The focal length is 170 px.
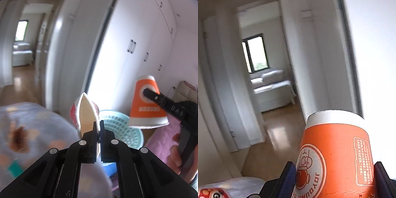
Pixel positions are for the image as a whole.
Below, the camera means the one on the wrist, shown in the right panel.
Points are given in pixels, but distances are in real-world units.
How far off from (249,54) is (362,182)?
5564 millimetres

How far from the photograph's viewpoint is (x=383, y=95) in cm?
54.7

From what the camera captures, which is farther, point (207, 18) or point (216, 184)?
point (207, 18)

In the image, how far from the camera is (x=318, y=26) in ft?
2.98

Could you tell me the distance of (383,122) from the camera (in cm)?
57.0

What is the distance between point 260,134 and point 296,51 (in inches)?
70.42

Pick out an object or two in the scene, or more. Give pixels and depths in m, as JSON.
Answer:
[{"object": "upside-down orange cup", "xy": [336, 191], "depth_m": 0.085}]

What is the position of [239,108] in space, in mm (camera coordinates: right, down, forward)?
(-853, 109, 2416)

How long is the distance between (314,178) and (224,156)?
1491 millimetres

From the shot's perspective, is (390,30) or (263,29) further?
(263,29)

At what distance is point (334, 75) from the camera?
805mm

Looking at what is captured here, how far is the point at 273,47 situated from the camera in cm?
515.0

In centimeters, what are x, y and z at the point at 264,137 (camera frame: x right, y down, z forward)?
(-53.1, 58.7, 262.9)

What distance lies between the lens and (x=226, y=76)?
2.29m

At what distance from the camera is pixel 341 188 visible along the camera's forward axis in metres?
0.09

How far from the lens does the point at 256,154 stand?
222.2 cm

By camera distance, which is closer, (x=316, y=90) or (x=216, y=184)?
(x=216, y=184)

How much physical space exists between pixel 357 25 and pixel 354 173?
0.51 metres
